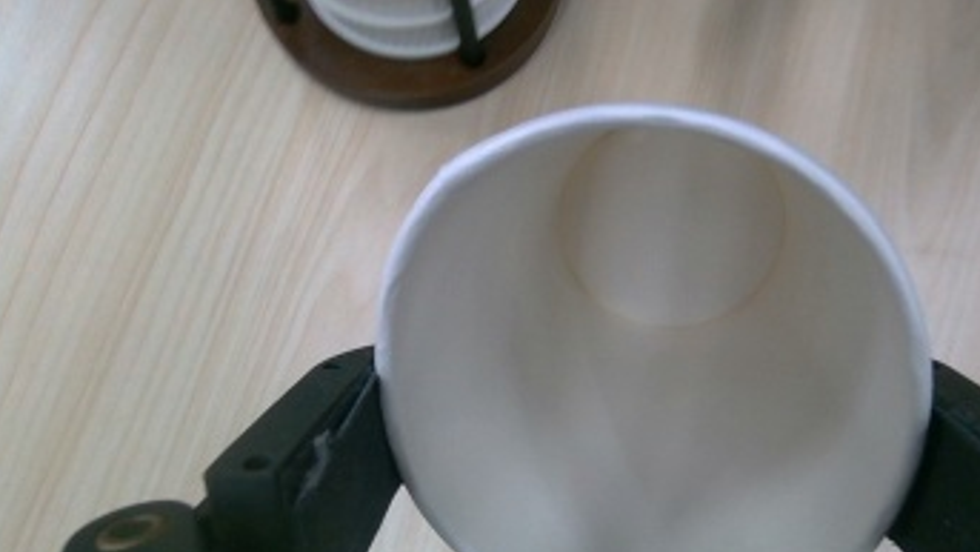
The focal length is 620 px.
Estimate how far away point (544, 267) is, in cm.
14.0
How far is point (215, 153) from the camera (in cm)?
20.9
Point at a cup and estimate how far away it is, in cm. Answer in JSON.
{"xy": [652, 347], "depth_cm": 14.7}
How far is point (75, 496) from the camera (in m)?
0.193
